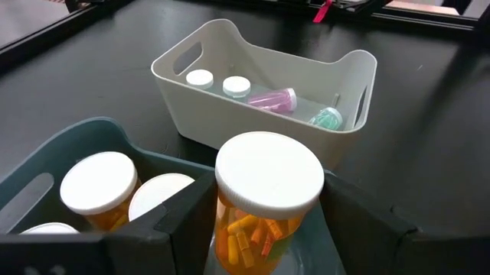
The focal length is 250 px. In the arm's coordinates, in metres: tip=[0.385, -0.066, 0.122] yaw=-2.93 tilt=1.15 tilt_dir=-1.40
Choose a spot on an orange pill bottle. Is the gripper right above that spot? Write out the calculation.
Orange pill bottle: pixel (267, 200)
Where the gripper would land: (270, 182)
Gap right in the image ≈ -0.004 m
Gap up in the image ≈ -0.020 m
Image right, in the arm's axes = (cos(yaw), sin(yaw)) = (cos(-2.93), sin(-2.93)) = (-0.978, -0.210)
Image up, in the arm's axes = (-sin(yaw), cos(yaw)) = (0.210, -0.978)
Move = gap right × image right + gap up × image up = -0.004 × (-0.978, -0.210) + (-0.020) × (0.210, -0.978) = (0.000, 0.020) m
New position = tip + move = (0.385, -0.066) + (0.000, 0.020) = (0.385, -0.046) m
Length of the move = √(0.000² + 0.020²) = 0.02000 m
Lined up (within 0.02 m)? 0.02000 ≥ 0.02, so no
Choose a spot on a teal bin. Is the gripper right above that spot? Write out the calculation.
Teal bin: pixel (84, 149)
Where the gripper would land: (270, 182)
Gap right in the image ≈ -0.124 m
Gap up in the image ≈ 0.057 m
Image right, in the arm's axes = (cos(yaw), sin(yaw)) = (cos(-2.93), sin(-2.93)) = (-0.978, -0.210)
Image up, in the arm's axes = (-sin(yaw), cos(yaw)) = (0.210, -0.978)
Move = gap right × image right + gap up × image up = -0.124 × (-0.978, -0.210) + 0.057 × (0.210, -0.978) = (0.133, -0.030) m
New position = tip + move = (0.385, -0.066) + (0.133, -0.030) = (0.518, -0.096) m
Length of the move = √(0.133² + (-0.030)²) = 0.136 m
Lined up (within 0.02 m)? 0.136 ≥ 0.02, so no
